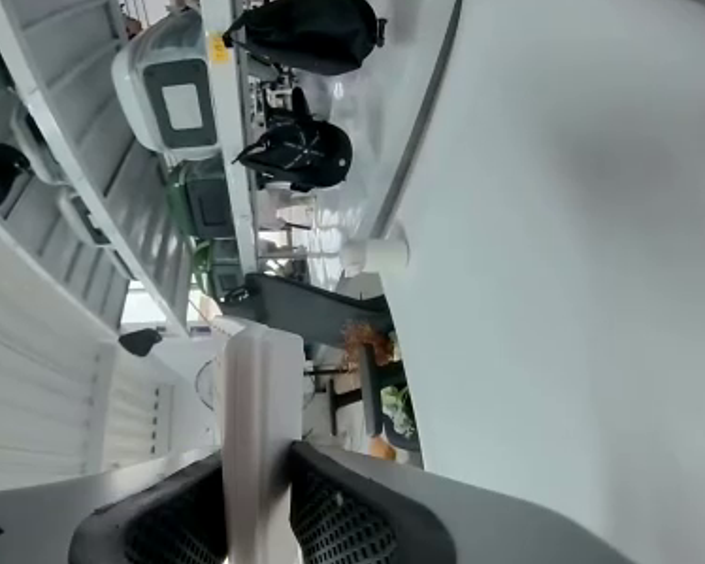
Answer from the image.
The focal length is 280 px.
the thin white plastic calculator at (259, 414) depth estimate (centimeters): 8
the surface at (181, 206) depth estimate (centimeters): 82
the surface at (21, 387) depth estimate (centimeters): 107
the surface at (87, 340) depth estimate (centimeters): 203
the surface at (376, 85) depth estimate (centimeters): 70
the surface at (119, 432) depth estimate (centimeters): 232
